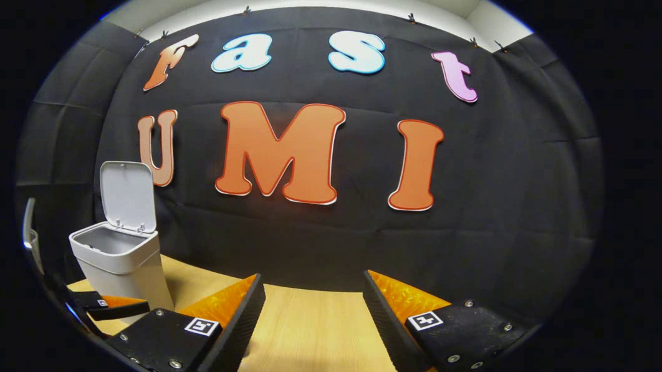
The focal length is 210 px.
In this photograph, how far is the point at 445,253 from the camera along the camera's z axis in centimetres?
55.3

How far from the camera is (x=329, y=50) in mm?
479

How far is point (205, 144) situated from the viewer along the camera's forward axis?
497mm

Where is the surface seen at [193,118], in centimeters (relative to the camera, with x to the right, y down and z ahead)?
(-42.8, -25.0, 48.8)

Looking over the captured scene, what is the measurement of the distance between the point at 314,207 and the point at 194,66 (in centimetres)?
71.8

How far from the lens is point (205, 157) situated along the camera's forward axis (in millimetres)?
501

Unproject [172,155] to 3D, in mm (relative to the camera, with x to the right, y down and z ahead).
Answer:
(-514, -120, 492)

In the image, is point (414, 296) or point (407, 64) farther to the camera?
point (407, 64)

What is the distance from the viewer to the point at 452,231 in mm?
539

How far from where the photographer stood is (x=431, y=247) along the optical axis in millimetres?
549

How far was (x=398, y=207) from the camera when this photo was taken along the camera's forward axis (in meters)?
0.524

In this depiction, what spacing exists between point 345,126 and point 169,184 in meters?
0.602

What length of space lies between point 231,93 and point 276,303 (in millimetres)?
738

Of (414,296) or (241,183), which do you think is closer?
(414,296)

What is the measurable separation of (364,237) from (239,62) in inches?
29.09

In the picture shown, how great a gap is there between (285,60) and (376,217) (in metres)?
0.593

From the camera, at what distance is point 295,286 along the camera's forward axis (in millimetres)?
580

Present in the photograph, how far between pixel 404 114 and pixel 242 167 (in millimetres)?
479

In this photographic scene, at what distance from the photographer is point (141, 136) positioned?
0.467 meters

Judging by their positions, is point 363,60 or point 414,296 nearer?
point 414,296

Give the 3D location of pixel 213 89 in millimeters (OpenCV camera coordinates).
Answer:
(-361, -356, 481)
